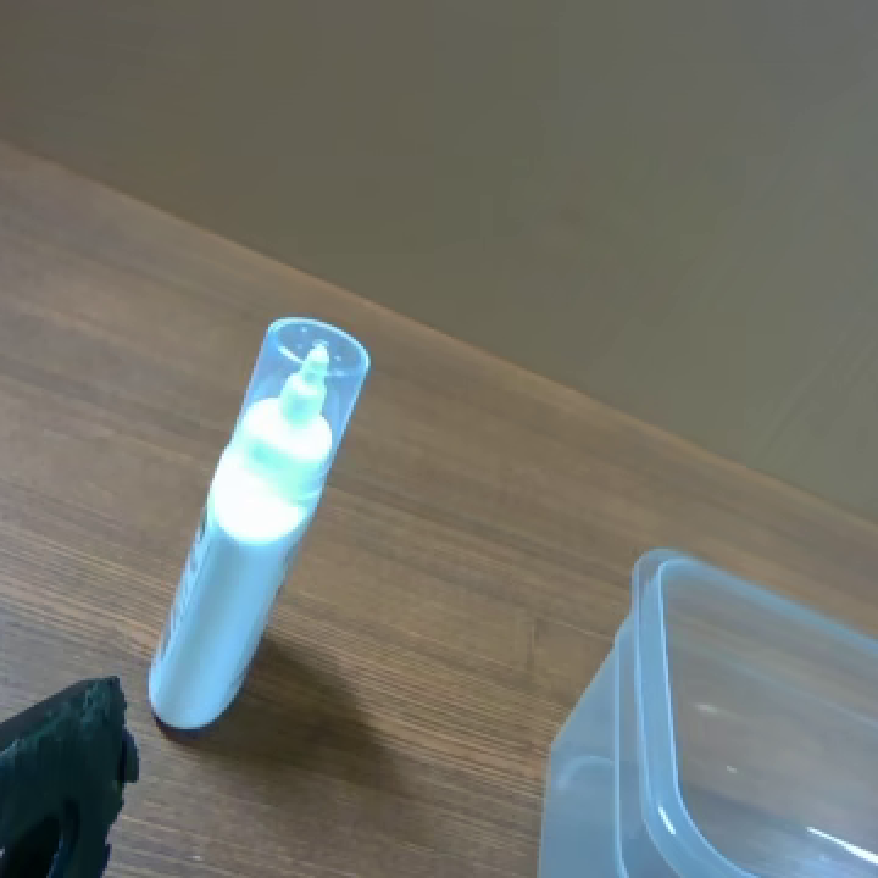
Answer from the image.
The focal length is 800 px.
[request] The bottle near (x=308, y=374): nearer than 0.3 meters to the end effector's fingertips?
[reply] yes
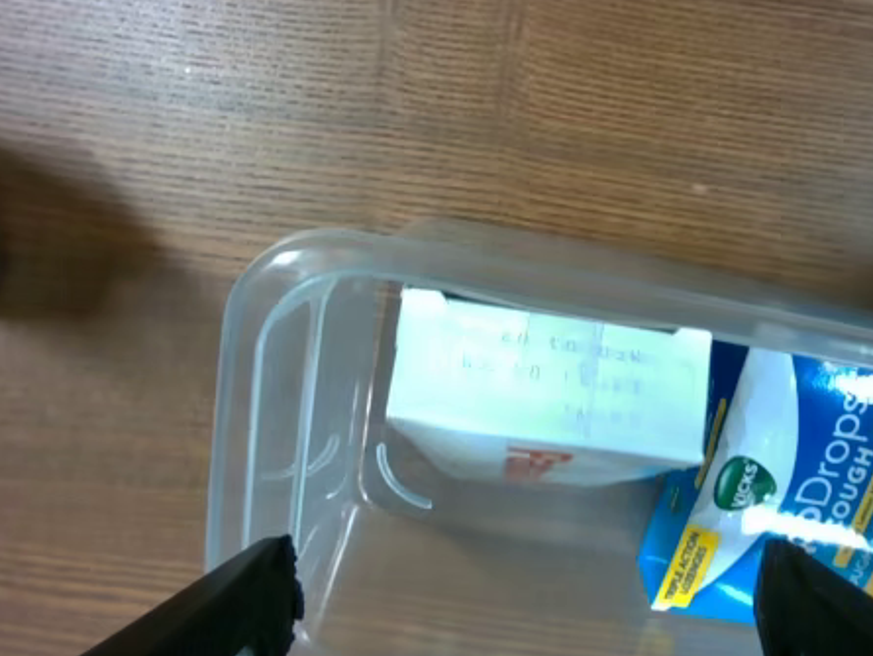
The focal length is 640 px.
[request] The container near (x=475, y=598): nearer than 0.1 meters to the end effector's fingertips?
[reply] no
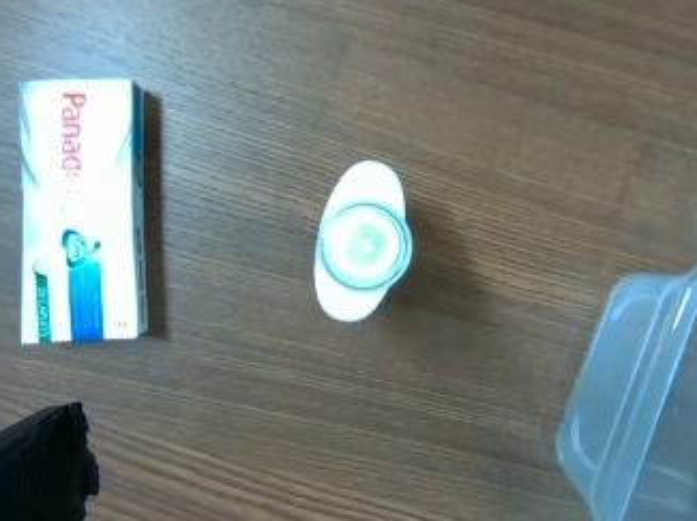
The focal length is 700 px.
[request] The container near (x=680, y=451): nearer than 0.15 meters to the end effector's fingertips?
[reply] no
